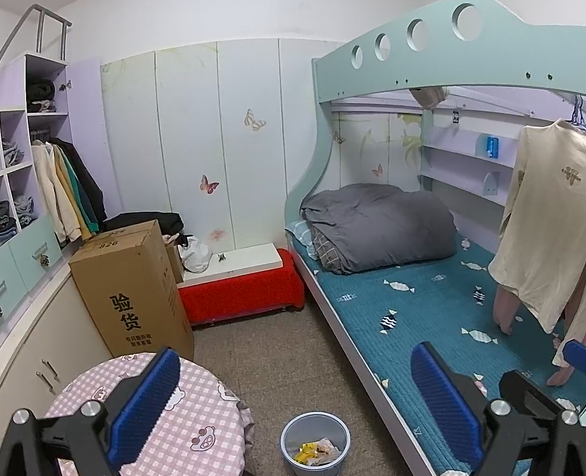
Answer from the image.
> Which one is more distant from the lens: the spot at column 214, row 383 or the spot at column 247, row 199?
spot at column 247, row 199
> Give me the direct distance from the spot at column 311, row 340 to the spot at column 232, row 337. (Unit: feet) Number only.
1.7
> What's the camera's distance to the spot at column 457, row 316 (feet)? Number only.
3.6
> What is the direct line distance between the spot at column 197, row 212 and the spot at column 247, row 199 (feet)? Number only.
1.1
